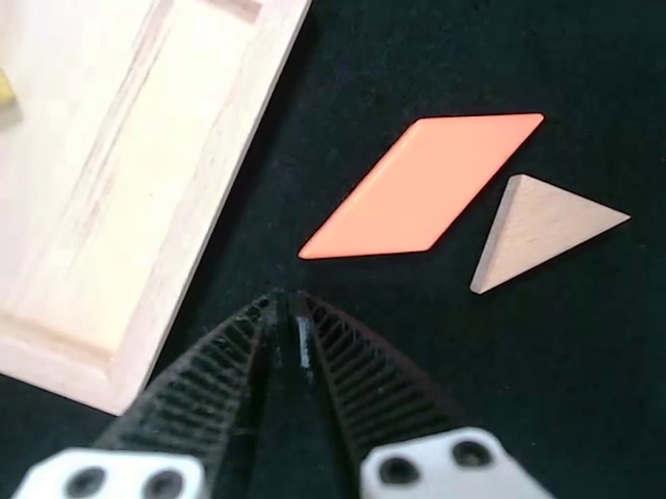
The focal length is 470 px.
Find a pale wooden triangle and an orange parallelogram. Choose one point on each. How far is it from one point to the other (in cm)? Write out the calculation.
Pale wooden triangle: pixel (541, 228), depth ≈ 13.5 cm
Orange parallelogram: pixel (420, 186), depth ≈ 13.1 cm
Difference across the image ≈ 3.7 cm
Depth difference = 13.5 - 13.1 = 0.4 cm
Total distance = √(difference across the image² + depth difference²) = √(3.7² + 0.4²) = 3.7 cm
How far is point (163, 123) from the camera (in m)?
0.129
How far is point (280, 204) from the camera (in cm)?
13.4
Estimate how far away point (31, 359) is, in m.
0.130
